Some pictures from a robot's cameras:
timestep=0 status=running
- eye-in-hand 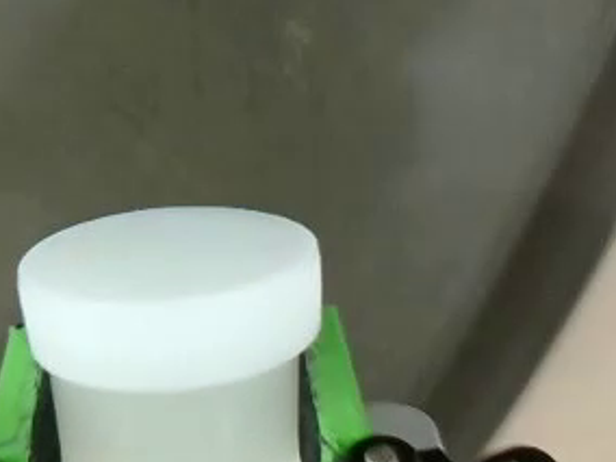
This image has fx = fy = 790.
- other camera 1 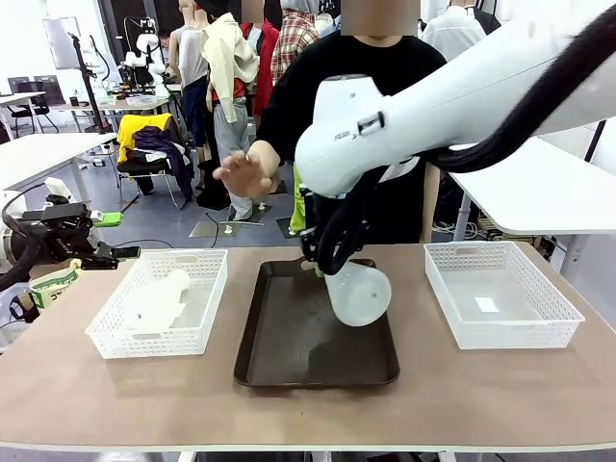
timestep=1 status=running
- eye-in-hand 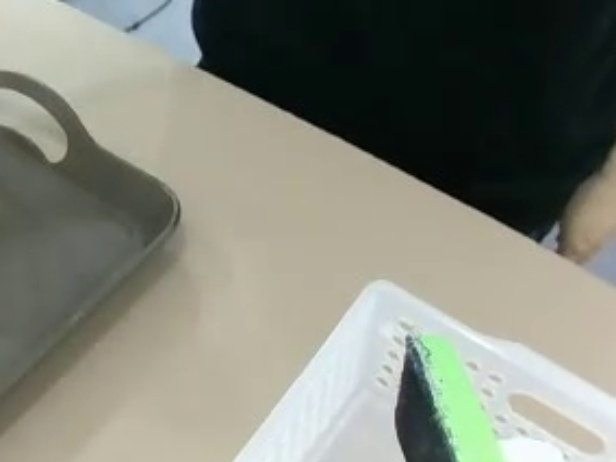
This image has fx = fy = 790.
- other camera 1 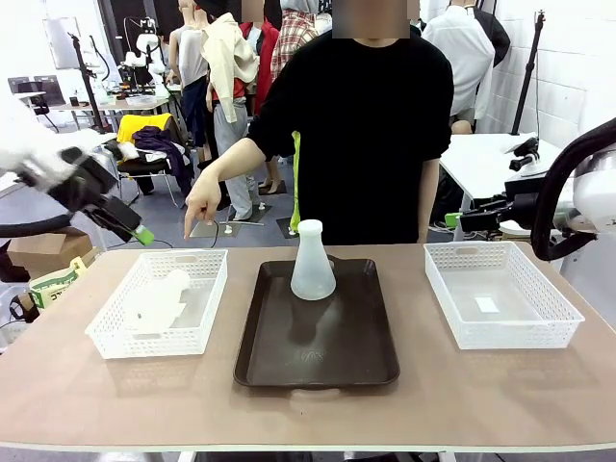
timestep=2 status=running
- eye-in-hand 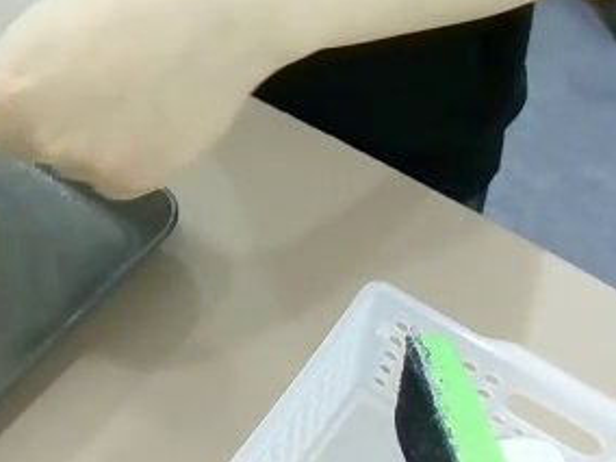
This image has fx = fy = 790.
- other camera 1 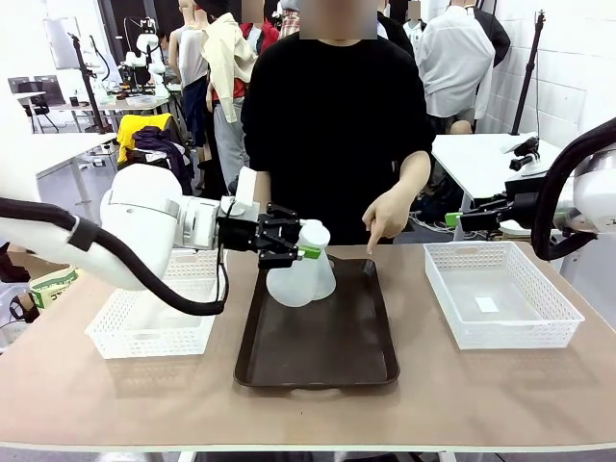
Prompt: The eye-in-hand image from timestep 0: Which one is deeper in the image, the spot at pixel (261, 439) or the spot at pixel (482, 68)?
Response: the spot at pixel (482, 68)

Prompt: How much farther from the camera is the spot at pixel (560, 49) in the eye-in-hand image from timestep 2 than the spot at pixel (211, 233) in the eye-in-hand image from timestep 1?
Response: 1571 millimeters

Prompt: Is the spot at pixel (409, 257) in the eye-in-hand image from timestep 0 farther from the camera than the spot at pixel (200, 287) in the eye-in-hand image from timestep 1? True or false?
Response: false

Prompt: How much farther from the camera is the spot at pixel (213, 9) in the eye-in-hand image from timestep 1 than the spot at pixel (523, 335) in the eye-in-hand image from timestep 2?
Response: 155 millimeters

